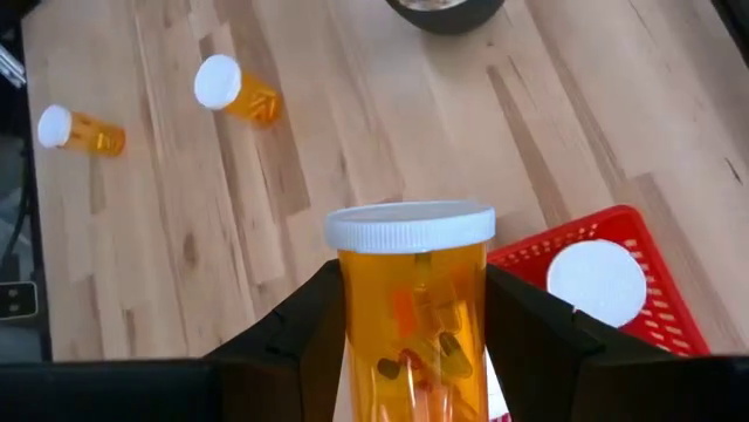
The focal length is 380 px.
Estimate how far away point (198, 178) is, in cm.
39.6
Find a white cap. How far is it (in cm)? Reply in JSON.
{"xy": [404, 227], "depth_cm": 8.1}
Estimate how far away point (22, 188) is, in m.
0.522
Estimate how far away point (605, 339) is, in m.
0.063
